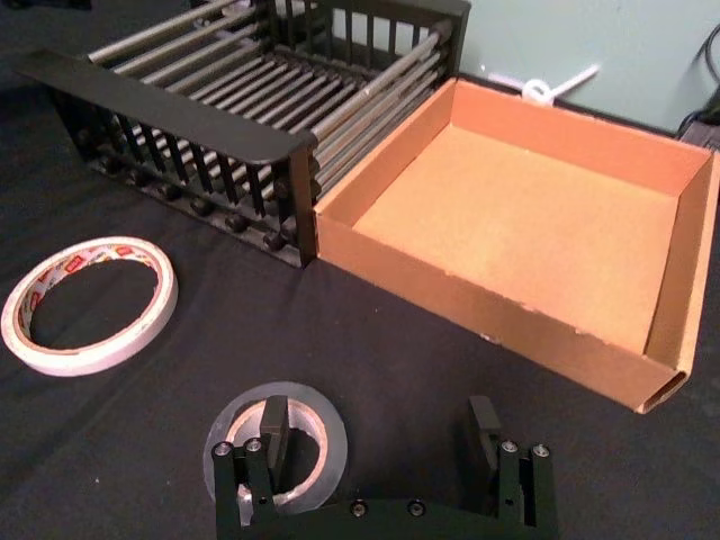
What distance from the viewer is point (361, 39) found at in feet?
1.586

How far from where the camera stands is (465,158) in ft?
1.185

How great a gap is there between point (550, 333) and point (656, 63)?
300mm

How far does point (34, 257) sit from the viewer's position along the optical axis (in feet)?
0.931

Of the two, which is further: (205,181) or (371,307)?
(205,181)

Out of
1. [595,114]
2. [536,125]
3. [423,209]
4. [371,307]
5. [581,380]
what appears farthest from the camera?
[595,114]

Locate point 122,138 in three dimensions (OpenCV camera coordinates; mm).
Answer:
(-185, -106, 338)

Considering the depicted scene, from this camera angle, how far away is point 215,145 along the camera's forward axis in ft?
0.702

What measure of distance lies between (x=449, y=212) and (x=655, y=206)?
15.4 cm

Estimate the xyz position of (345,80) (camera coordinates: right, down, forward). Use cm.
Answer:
(-1.6, -18.9, 42.6)

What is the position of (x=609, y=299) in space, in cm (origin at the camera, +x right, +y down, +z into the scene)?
(14.8, 1.4, 26.4)

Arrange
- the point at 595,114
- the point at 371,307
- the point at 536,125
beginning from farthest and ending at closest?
the point at 595,114, the point at 536,125, the point at 371,307

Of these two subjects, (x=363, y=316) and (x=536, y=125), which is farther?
(x=536, y=125)

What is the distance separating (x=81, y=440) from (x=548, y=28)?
0.468 metres

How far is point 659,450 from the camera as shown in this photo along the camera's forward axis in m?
0.203

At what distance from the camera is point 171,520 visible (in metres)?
0.183

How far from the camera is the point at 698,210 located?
0.273m

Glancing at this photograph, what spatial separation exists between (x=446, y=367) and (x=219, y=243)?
16.5 cm

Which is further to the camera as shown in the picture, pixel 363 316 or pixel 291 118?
pixel 291 118

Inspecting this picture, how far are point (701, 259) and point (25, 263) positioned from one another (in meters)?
0.399

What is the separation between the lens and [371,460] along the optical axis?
0.200m

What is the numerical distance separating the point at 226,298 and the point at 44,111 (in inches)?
12.14

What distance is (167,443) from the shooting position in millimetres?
204
